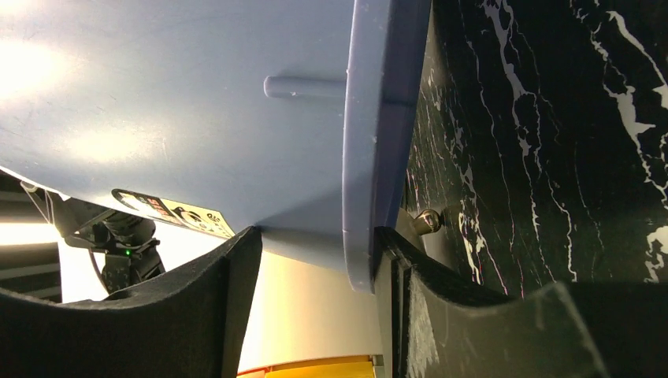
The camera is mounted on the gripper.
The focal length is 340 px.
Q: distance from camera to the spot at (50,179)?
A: 16.2 cm
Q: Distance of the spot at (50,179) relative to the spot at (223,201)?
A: 10.0 cm
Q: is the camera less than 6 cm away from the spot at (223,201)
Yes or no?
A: No
